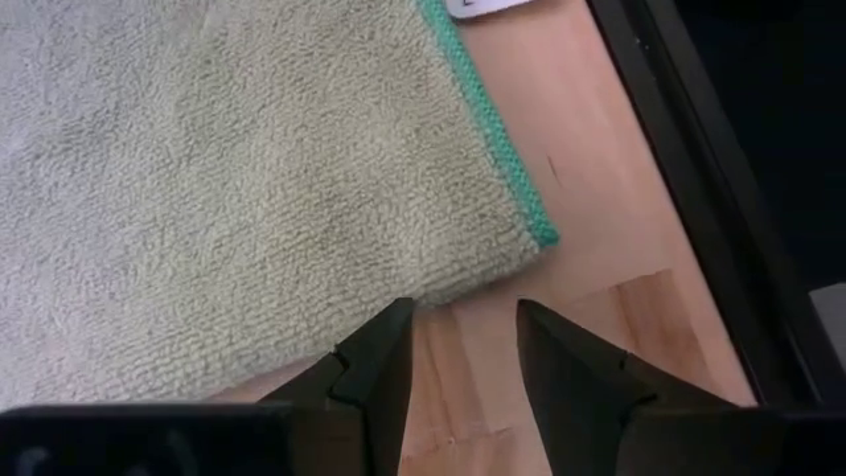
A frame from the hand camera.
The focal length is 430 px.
The end effector points straight at the light green towel at (266, 179) after shifting 62 mm left and 27 mm up.
The axial distance from the jaws to the light green towel at (266, 179) is 41 mm.
